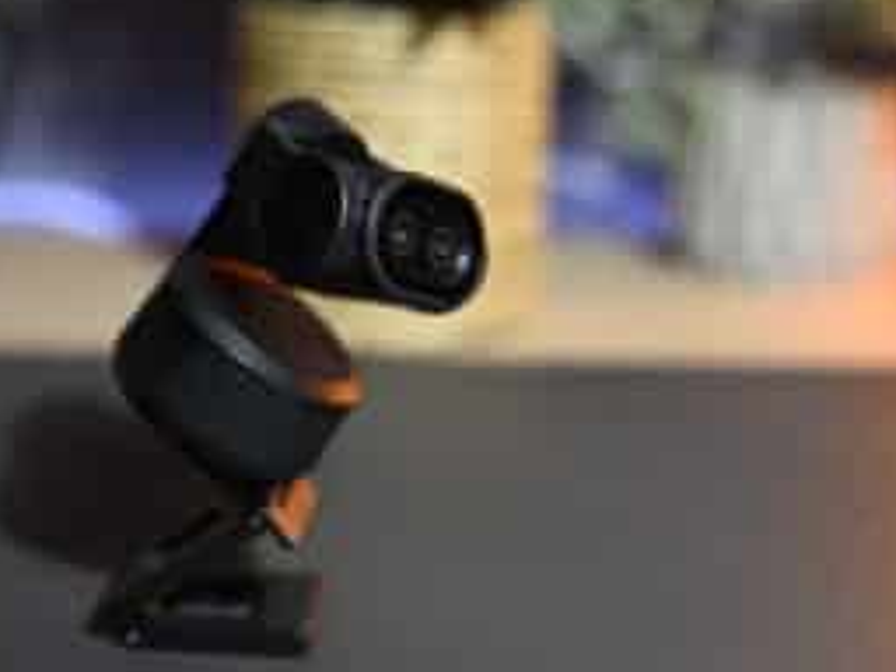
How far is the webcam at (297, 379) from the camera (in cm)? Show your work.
Edge pixels: (345, 121), (97, 636)
Physical size ~ 12.1 cm
Size in the image = sqrt((345 - 97)**2 + (636 - 121)**2) = 572 px
Focal length ~ 1930 px
Depth = focal length * physical size / size in the image = 1930 * 12.1 / 572 = 40.8 cm
